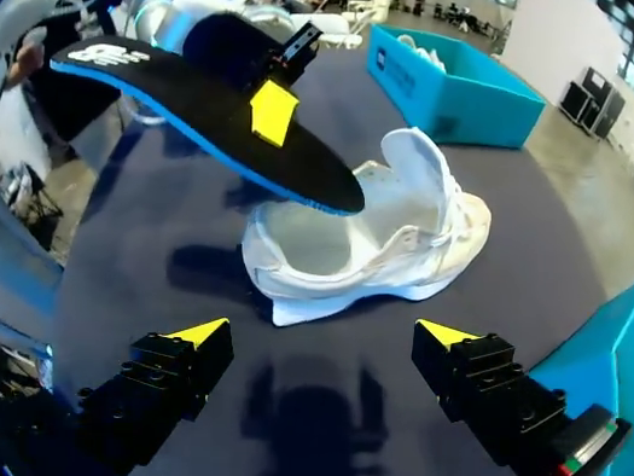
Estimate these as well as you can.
Give an estimate of the distance between the point at (153, 358) and the insole at (185, 103). Answer in centimeters. Format: JSON
Answer:
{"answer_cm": 11.6}
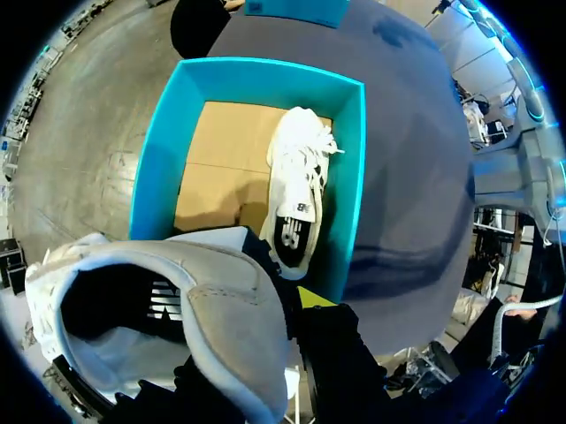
Give an estimate of the distance between the point at (240, 94) and the box at (160, 169). Answer in centimeters. Format: JSON
Answer:
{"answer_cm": 20.6}
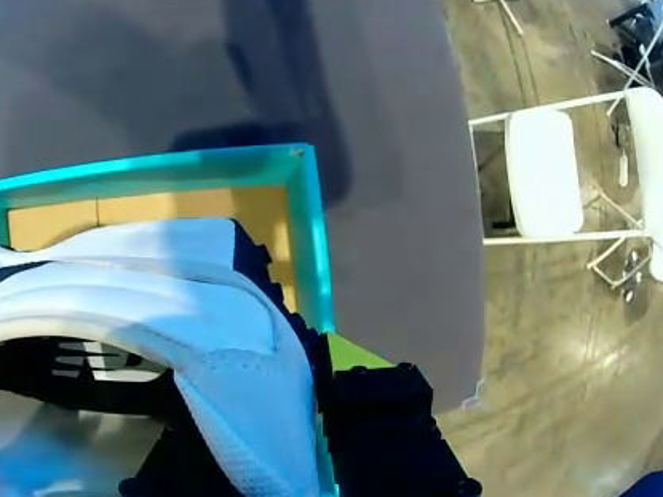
Give an estimate of the distance between the point at (545, 361) and the point at (491, 344). Answer in centimeters. Format: JSON
Answer:
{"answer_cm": 48.3}
